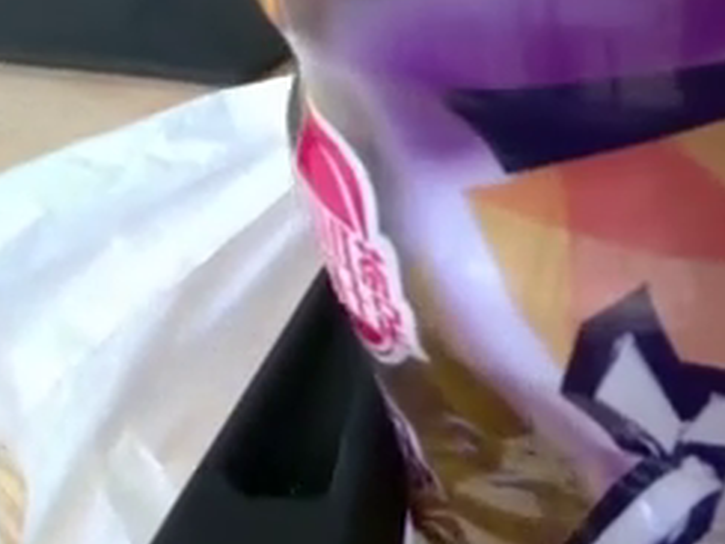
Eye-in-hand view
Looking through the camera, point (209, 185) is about 0.170 m away.
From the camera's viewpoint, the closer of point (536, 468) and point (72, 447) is point (536, 468).
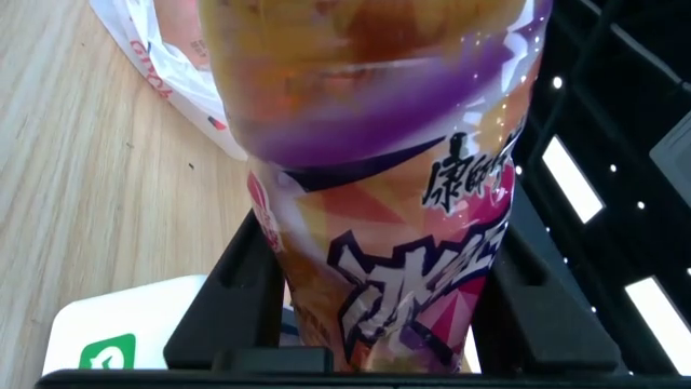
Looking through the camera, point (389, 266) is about 0.072 m away.
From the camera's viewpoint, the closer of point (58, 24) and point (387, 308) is point (387, 308).
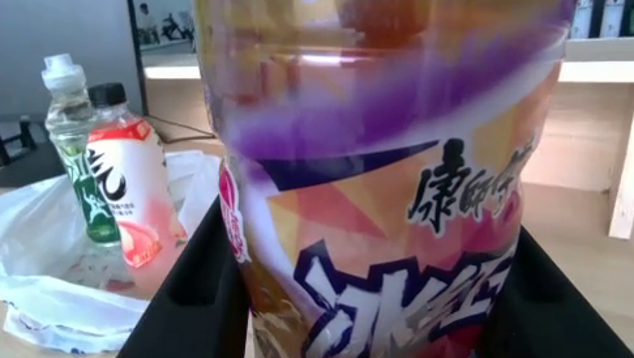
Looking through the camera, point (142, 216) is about 0.395 m away.
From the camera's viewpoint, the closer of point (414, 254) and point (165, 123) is point (414, 254).
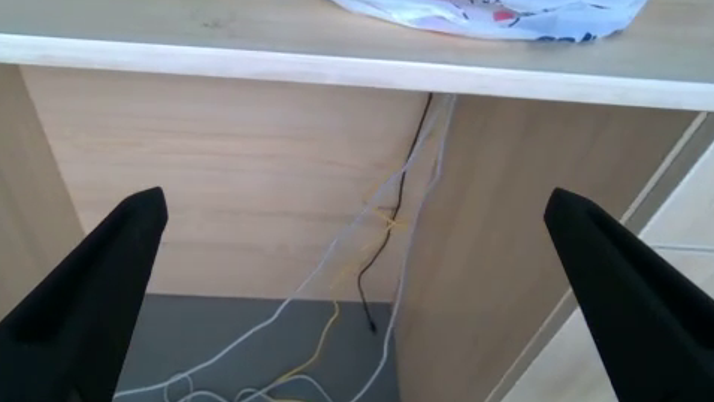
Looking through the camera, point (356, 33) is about 0.313 m away.
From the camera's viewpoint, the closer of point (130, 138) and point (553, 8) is point (553, 8).
